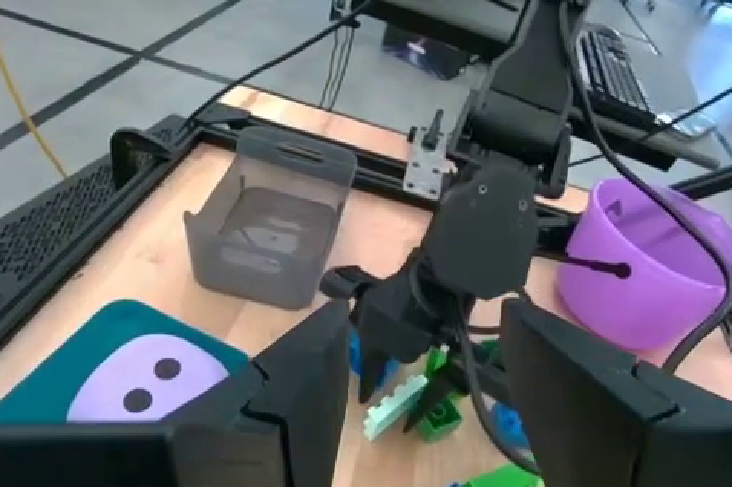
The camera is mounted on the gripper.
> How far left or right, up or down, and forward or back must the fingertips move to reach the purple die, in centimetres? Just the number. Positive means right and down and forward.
-15.4, +14.5, +17.8
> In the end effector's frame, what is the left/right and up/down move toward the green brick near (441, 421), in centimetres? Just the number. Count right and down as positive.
+4.6, +24.8
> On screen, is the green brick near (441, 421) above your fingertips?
No
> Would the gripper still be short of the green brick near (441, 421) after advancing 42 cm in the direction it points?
No
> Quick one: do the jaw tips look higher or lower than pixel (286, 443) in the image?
Higher
